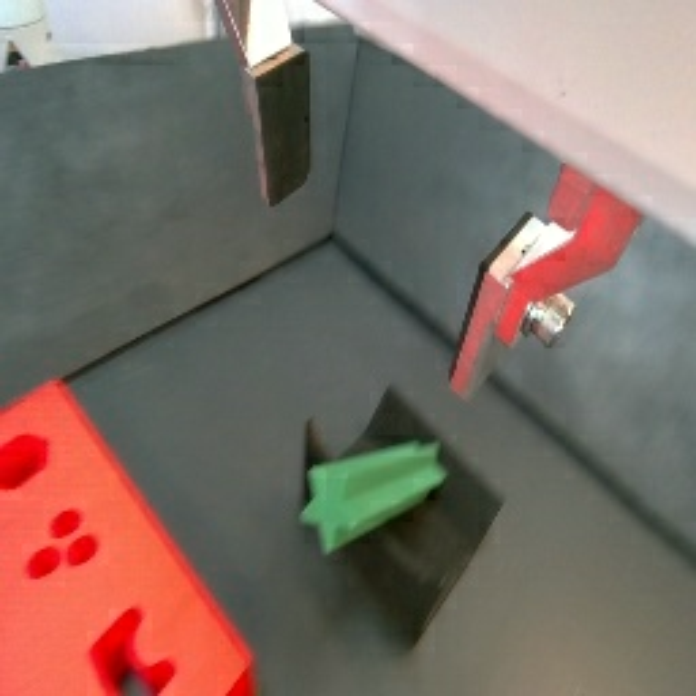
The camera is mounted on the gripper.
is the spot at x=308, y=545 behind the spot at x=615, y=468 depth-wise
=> No.
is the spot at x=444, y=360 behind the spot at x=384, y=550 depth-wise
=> Yes.
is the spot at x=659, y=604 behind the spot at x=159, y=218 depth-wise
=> No.
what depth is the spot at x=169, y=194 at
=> 44.8cm.
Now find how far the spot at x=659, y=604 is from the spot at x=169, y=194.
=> 52.5cm.
